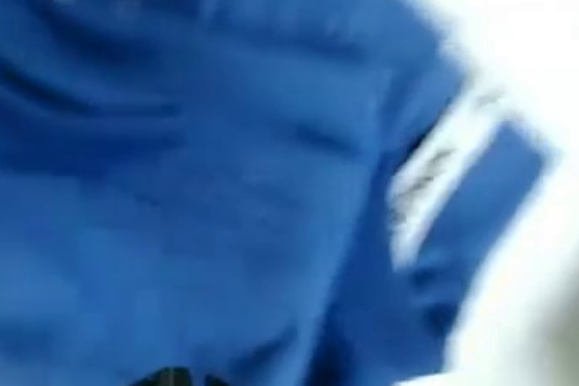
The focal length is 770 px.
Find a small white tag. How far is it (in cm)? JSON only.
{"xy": [422, 187], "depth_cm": 17.1}
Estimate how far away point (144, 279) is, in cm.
16.4
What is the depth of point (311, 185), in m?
0.16
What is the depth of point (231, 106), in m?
0.16
